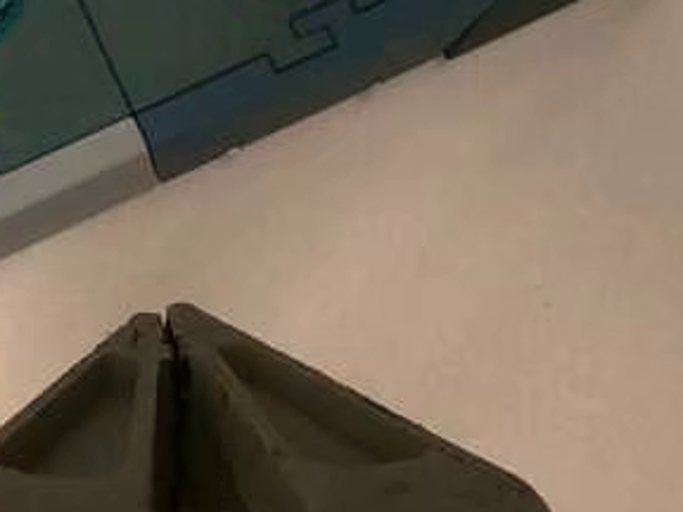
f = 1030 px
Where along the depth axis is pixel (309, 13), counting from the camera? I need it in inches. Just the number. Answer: 10.2
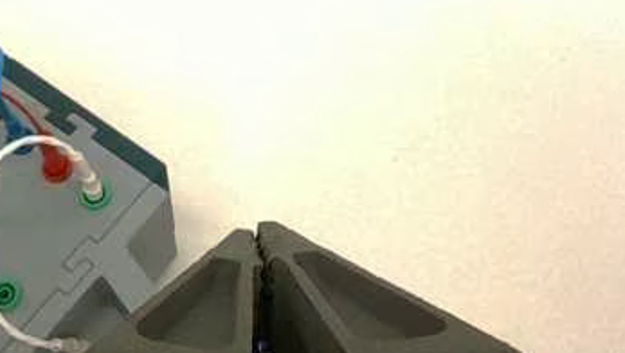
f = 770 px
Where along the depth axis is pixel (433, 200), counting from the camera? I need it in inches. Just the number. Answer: 17.3
